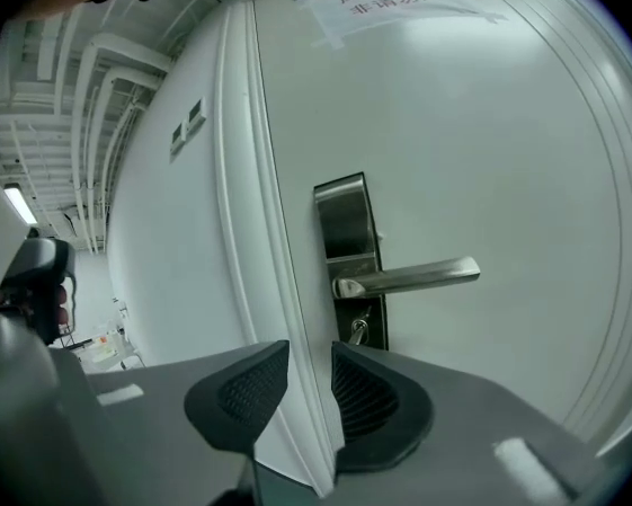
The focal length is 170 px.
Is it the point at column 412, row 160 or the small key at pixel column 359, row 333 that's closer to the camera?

point at column 412, row 160

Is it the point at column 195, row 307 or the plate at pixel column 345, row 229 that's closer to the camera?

plate at pixel column 345, row 229

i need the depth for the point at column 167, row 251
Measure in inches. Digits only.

17.9

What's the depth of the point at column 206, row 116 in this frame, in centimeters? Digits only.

32.4

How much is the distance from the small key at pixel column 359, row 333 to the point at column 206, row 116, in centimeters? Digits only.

58.0

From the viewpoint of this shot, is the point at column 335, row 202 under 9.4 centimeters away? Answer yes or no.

no

